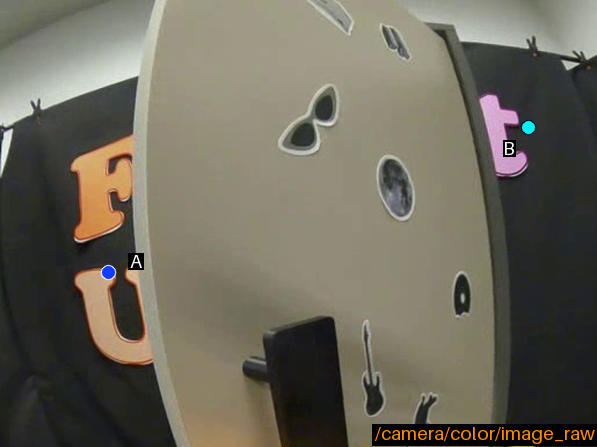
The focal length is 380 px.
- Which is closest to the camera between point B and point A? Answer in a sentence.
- In the comparison between point B and point A, the closer to the camera is point A.
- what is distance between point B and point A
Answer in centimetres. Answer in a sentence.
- The segment joining point B and point A has a length of 126.2 centimetres.
